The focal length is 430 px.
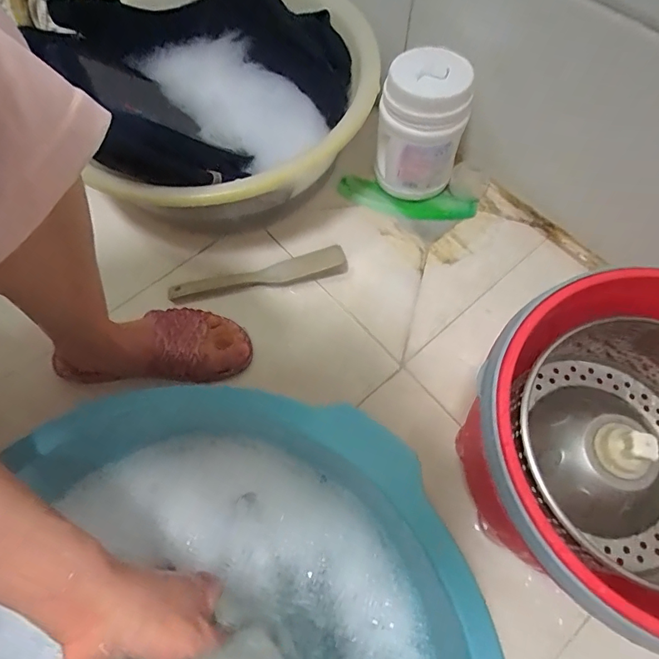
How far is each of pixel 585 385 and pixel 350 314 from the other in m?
0.27

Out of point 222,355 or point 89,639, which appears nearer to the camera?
point 89,639

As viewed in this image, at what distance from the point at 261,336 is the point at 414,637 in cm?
36.0

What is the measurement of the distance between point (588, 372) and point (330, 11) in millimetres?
563

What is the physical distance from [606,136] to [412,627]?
1.903ft

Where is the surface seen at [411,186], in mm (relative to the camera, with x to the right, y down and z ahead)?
(113, -198, 602)

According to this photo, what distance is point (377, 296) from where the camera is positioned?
1.853 feet

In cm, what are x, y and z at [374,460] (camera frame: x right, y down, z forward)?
(3.0, 8.7, 28.9)

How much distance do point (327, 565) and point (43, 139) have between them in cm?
33.4

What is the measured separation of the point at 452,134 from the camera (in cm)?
51.0

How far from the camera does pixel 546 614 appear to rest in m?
0.41

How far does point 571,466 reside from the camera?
356 mm

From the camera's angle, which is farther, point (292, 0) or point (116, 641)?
point (292, 0)

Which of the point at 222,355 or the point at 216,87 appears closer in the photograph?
the point at 222,355

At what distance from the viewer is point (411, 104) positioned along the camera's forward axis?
48.7 cm

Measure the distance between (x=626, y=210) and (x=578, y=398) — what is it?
1.206ft

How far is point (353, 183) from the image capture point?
0.64 m

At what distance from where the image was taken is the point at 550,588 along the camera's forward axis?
1.361ft

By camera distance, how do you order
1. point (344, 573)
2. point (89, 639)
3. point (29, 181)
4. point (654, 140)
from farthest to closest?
point (654, 140) > point (344, 573) > point (89, 639) > point (29, 181)

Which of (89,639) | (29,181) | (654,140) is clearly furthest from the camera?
(654,140)

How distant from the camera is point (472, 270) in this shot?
0.57m

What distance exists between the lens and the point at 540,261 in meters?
0.57

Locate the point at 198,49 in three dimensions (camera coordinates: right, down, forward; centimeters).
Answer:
(-19.4, -41.7, 64.6)
